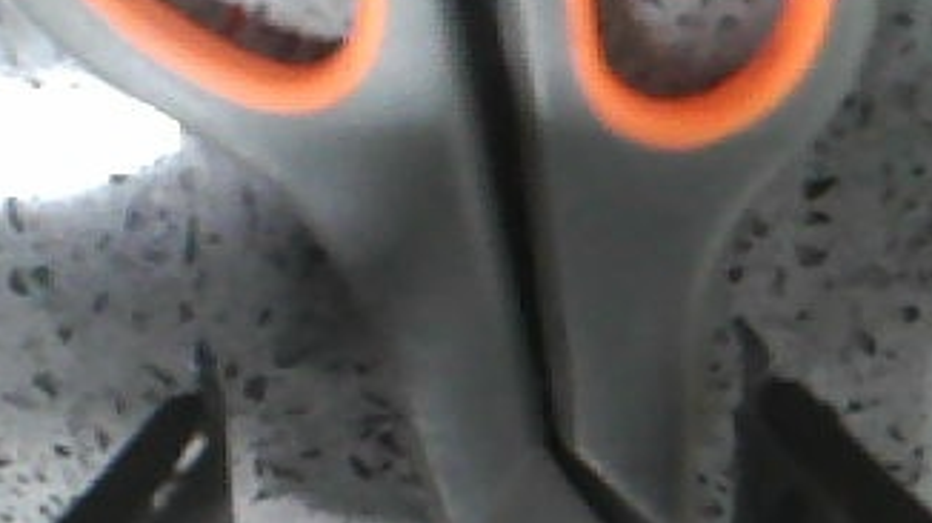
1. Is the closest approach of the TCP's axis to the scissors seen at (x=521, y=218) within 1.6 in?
yes
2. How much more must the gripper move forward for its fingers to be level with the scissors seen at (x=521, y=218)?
1.3 cm
